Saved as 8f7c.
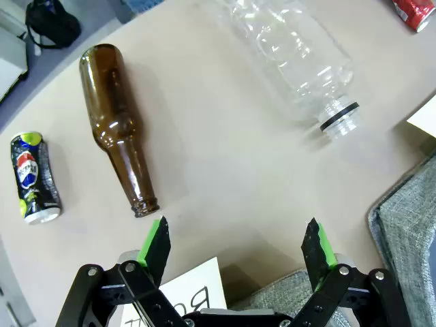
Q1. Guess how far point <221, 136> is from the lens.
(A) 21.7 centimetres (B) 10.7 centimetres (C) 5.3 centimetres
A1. (A) 21.7 centimetres

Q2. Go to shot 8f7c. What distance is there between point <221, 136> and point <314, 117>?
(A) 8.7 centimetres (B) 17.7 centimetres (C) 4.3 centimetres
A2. (A) 8.7 centimetres

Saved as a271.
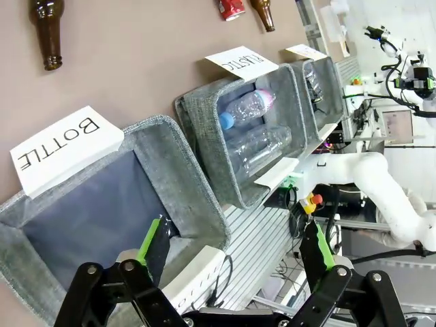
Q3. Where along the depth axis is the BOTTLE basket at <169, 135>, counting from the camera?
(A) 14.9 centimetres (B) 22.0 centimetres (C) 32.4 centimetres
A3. (C) 32.4 centimetres

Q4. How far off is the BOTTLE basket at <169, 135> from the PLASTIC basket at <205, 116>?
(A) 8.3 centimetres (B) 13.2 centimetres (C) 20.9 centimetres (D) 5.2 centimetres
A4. (A) 8.3 centimetres

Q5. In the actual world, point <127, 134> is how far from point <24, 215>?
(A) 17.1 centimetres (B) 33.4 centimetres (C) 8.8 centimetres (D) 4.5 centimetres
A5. (A) 17.1 centimetres

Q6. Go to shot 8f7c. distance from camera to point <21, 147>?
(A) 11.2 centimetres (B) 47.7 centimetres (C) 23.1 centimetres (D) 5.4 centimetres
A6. (C) 23.1 centimetres

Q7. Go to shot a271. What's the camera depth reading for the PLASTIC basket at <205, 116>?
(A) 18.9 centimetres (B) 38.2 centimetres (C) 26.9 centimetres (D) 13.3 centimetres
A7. (B) 38.2 centimetres

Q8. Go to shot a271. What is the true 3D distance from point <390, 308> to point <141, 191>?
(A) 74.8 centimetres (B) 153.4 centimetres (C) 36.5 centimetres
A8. (C) 36.5 centimetres

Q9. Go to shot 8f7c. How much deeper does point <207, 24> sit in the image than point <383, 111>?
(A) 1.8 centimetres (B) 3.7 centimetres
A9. (B) 3.7 centimetres

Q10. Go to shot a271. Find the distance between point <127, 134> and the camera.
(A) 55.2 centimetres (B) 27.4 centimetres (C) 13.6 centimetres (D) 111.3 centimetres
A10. (B) 27.4 centimetres

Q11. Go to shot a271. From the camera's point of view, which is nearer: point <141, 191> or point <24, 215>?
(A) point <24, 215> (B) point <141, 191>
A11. (A) point <24, 215>

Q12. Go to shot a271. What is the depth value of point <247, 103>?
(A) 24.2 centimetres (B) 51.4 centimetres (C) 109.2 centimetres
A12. (B) 51.4 centimetres

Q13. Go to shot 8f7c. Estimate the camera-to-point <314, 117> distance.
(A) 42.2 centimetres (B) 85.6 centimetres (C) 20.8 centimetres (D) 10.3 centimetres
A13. (C) 20.8 centimetres

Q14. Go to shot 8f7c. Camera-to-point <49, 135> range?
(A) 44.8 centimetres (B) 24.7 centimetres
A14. (B) 24.7 centimetres

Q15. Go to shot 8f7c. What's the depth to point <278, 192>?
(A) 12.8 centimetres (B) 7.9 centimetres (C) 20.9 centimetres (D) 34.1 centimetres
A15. (C) 20.9 centimetres

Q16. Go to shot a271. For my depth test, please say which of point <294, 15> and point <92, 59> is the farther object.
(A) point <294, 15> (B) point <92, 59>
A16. (A) point <294, 15>

